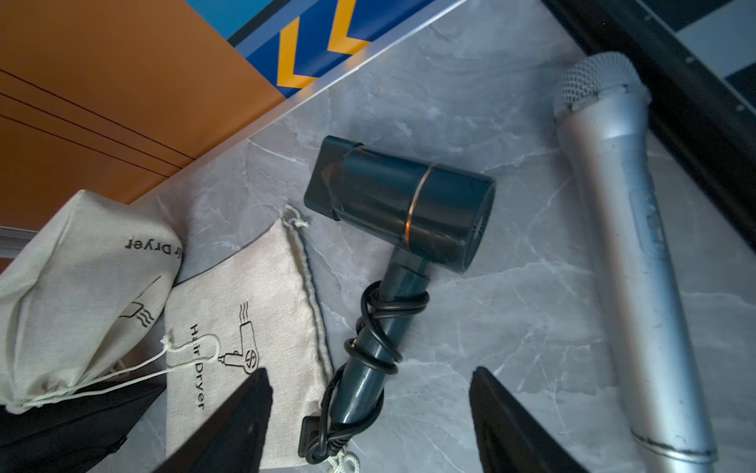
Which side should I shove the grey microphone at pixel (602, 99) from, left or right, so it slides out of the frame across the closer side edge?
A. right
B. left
B
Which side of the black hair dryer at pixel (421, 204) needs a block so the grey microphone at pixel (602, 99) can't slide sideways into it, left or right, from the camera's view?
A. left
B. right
B
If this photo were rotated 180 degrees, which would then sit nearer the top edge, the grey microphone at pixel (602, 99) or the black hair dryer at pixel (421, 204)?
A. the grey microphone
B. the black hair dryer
B
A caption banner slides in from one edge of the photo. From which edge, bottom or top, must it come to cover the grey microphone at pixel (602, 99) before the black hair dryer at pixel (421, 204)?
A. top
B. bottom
A
